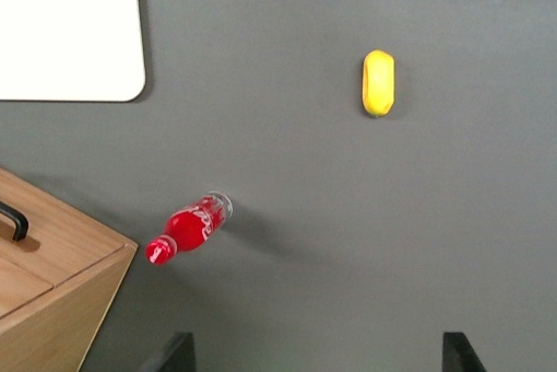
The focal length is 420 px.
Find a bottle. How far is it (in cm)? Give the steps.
Position in the image: (193, 223)
Edge pixels: (174, 213), (201, 243)
Size in the image = sqrt((201 - 174)^2 + (243 - 213)^2) = 40 px
True size: about 5.1 cm
Depth = focal length * true size / size in the image = 420 * 5.1 / 40 = 53.5 cm
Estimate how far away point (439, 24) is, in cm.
56.1
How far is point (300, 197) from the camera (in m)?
0.631
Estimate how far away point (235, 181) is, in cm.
63.1
